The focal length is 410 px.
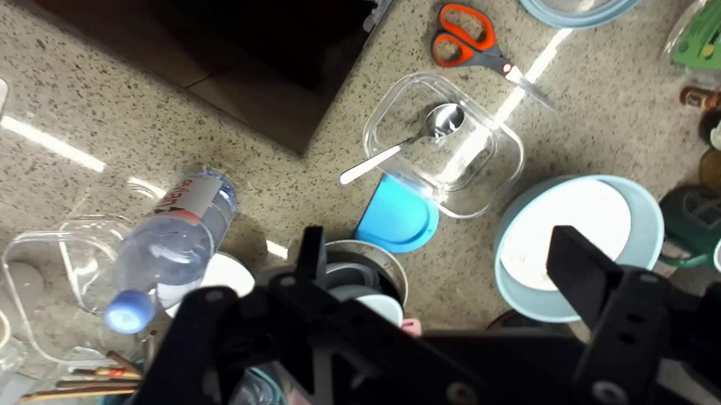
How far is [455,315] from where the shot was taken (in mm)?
670

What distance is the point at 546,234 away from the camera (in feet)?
1.92

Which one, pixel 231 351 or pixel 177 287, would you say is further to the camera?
pixel 177 287

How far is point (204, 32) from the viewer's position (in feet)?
3.46

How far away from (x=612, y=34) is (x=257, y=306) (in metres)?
0.58

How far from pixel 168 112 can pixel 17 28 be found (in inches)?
6.77

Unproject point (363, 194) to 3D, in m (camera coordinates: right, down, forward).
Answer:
(0.001, -0.013, 0.569)

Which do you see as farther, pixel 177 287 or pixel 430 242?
pixel 430 242

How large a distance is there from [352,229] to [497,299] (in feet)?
0.89

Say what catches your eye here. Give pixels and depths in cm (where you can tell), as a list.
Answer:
- water bottle [169,248]
- counter [254,190]: 55.3 cm
- pale-blue bowl [648,225]: 53.6 cm

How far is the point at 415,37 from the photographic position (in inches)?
19.48

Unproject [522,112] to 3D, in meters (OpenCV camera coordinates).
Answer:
(0.209, -0.120, 0.543)

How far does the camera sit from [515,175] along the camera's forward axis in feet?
1.82

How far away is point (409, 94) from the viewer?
51.8 cm

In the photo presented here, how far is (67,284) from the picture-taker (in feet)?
1.91

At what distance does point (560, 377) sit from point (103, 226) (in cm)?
60.5

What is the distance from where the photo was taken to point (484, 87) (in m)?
0.53

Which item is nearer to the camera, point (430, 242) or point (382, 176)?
point (382, 176)
